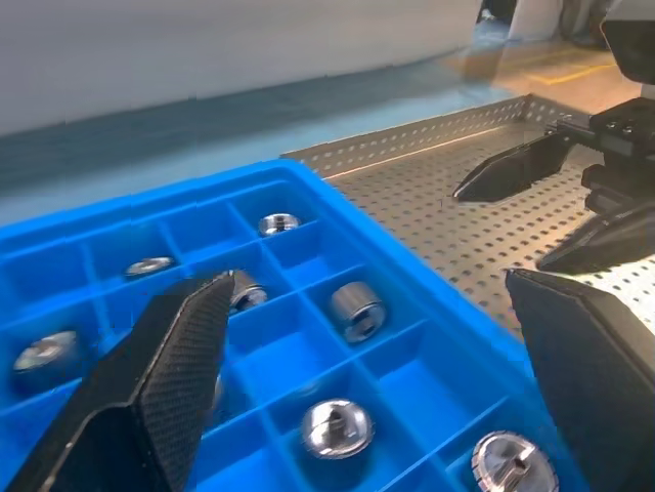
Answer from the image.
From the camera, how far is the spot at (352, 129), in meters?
around 0.515 m
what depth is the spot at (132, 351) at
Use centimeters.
around 6.5 cm
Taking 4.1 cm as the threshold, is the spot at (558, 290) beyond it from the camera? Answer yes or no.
yes
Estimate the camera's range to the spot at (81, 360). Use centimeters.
around 21.5 cm
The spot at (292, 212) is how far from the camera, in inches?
around 12.8 in
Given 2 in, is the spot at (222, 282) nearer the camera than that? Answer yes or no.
no
